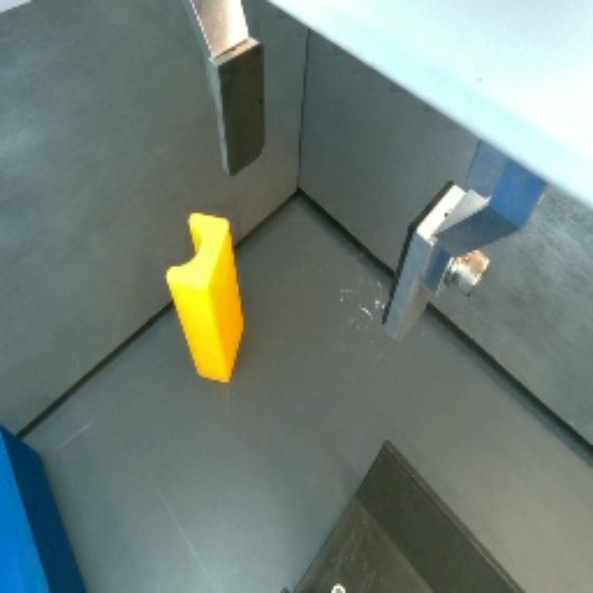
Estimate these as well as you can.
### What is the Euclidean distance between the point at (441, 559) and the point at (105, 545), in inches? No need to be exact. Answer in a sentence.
distance from the point at (441, 559) to the point at (105, 545) is roughly 9 inches

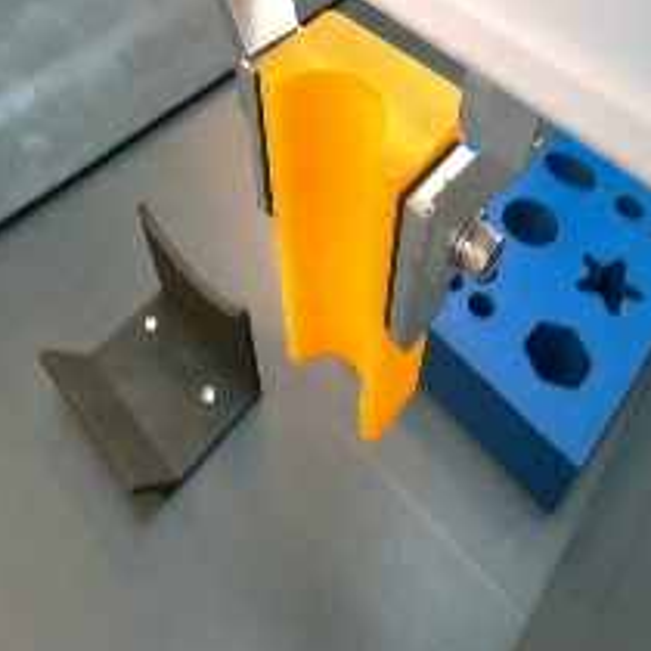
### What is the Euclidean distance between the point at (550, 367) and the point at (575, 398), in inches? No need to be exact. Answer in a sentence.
distance from the point at (550, 367) to the point at (575, 398) is roughly 2 inches

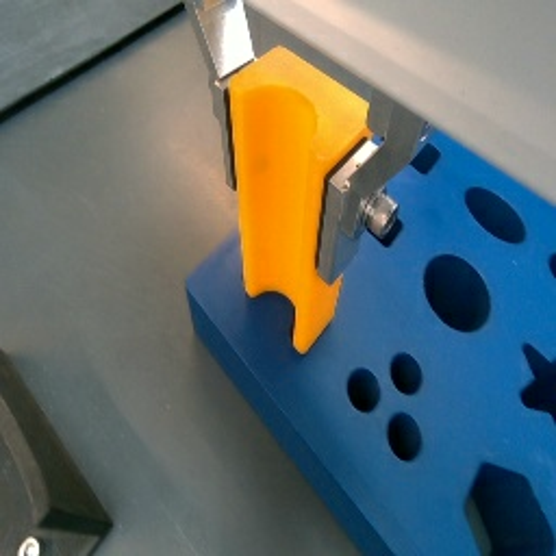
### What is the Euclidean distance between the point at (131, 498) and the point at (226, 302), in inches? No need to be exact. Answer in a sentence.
distance from the point at (131, 498) to the point at (226, 302) is roughly 4 inches

